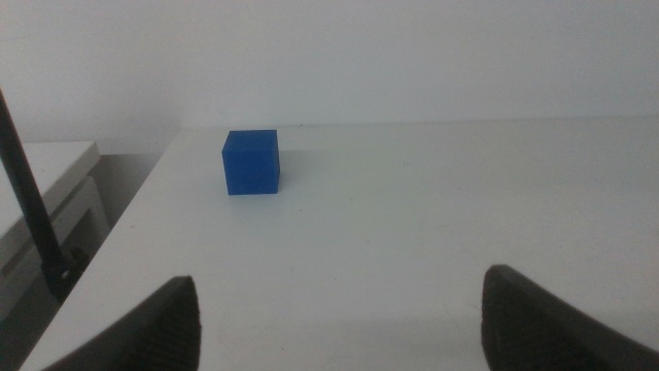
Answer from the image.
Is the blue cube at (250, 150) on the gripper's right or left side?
left
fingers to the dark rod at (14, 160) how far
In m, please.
0.422 m
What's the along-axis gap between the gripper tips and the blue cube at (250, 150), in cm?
34.8 cm
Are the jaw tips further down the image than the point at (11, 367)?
no
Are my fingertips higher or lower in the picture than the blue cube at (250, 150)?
lower
